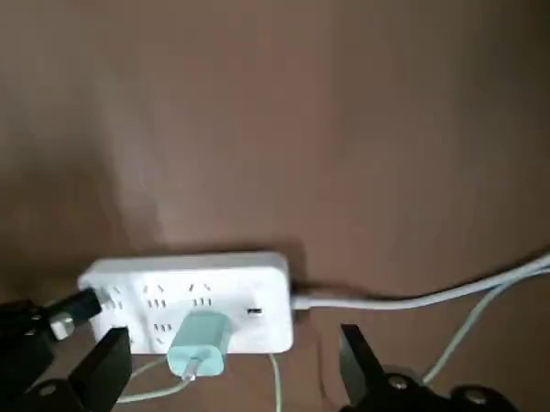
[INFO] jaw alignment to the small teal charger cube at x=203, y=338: left: 34 mm, down: 62 mm
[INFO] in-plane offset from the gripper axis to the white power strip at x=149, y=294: left: 85 mm, down: 39 mm
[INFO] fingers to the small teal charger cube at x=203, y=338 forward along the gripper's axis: 112 mm
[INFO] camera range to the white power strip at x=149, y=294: 304 mm
